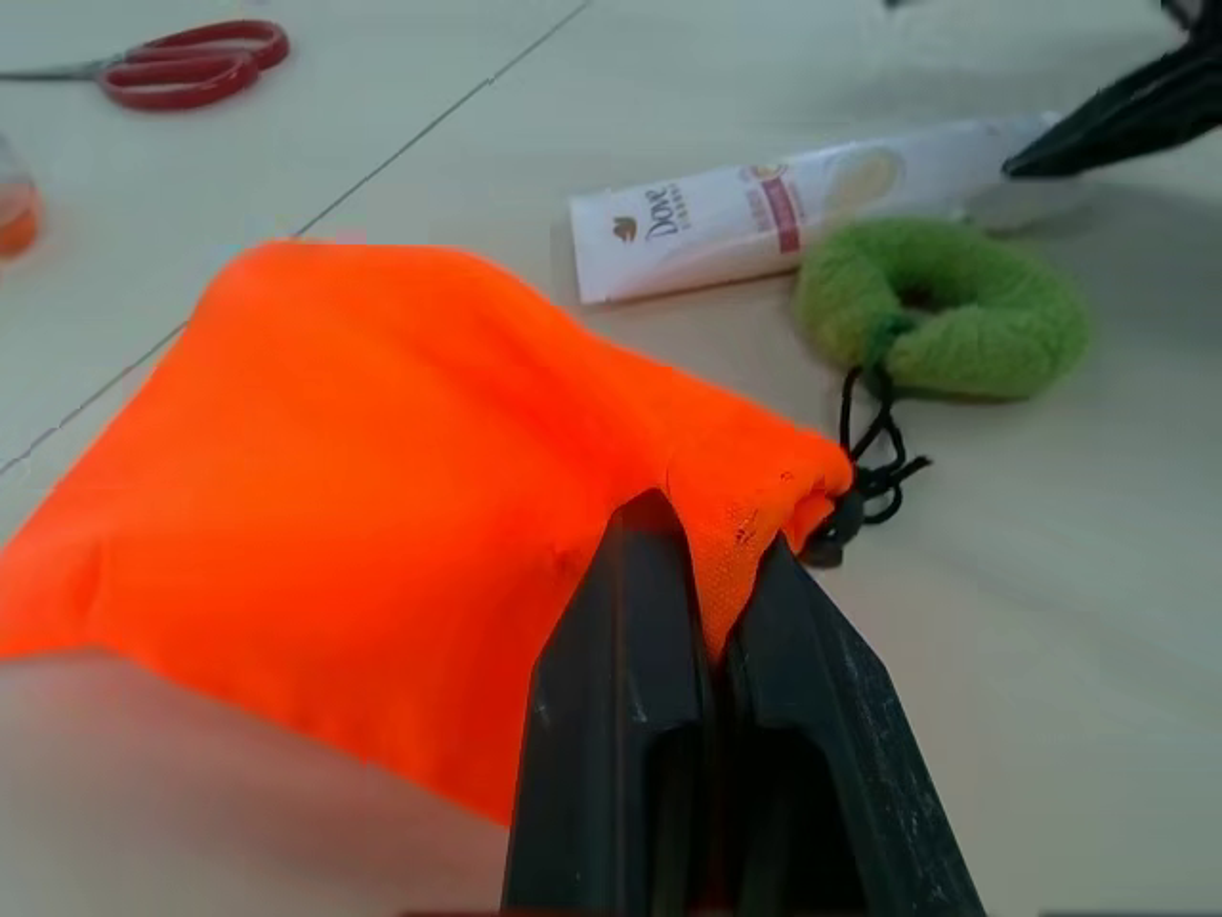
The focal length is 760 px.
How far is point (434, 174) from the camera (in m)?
0.303
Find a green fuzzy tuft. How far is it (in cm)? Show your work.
Location: (995, 329)
Edge pixels: (798, 289), (1088, 327)
Span in the image = sqrt((1088 - 798)**2 + (327 - 289)**2) = 292 px
Real span ~ 7.3 cm
Depth = focal length * real span / span in the image = 760 * 7.3 / 292 = 19.0 cm
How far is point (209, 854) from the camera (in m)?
0.140
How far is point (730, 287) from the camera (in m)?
0.242
